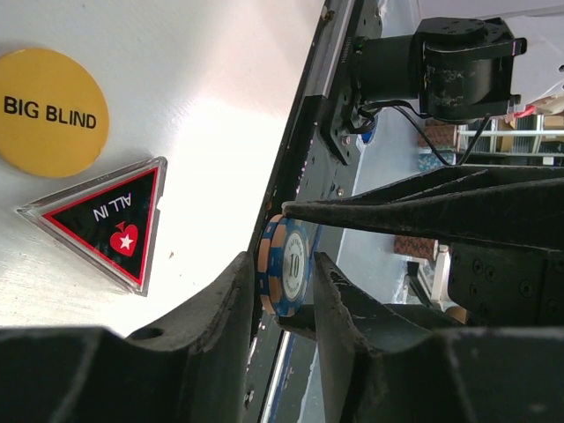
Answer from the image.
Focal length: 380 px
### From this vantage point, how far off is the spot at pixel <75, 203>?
0.153 m

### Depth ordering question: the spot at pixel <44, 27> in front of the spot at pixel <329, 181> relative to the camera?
yep

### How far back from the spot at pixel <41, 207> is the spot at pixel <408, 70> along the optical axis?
0.208 m

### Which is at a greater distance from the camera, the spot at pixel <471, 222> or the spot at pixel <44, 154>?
the spot at pixel <44, 154>

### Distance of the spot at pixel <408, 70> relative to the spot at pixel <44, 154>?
0.314 m

